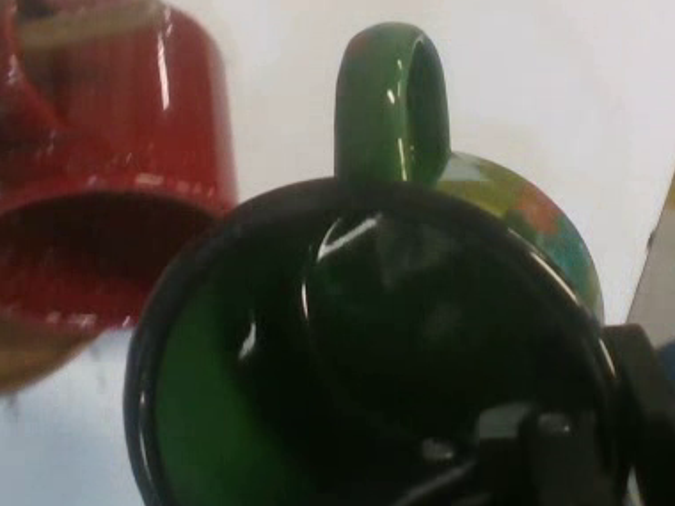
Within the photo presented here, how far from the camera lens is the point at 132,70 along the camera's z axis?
355 mm

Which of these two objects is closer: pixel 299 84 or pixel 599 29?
pixel 299 84

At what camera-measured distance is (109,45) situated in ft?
1.170

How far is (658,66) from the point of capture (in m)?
0.581

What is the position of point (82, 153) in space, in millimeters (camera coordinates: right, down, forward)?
(-76, -30, 328)

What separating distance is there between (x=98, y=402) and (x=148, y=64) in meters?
0.143

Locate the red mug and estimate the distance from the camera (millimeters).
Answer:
[95, 174], 322 millimeters

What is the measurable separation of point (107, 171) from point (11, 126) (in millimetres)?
31

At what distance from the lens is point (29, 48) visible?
316mm

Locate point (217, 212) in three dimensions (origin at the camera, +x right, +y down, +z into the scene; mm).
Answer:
(-38, -13, 346)

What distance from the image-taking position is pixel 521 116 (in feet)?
1.783

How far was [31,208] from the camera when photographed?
15.46 inches

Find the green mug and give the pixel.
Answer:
[377,389]

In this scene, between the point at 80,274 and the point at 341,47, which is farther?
the point at 341,47

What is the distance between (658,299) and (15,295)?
3.235 ft

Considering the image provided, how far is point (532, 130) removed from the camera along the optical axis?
1.775 feet

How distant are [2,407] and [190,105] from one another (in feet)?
0.477

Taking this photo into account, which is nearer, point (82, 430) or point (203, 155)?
point (203, 155)

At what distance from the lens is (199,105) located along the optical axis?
365 millimetres
